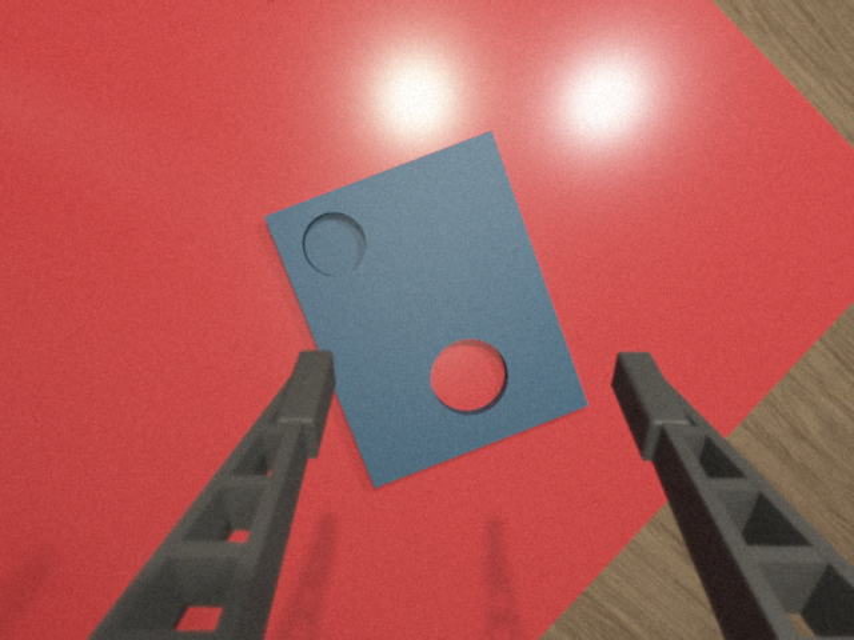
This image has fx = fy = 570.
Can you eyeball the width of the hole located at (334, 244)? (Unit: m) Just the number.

0.041

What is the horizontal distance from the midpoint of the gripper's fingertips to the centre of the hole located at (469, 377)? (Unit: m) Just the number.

0.058

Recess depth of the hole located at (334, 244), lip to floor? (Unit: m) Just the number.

0.011

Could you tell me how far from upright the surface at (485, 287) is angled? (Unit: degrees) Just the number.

90

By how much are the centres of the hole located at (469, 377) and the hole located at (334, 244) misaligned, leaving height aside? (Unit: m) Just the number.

0.125

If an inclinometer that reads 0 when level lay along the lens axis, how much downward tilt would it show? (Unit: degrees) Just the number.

83

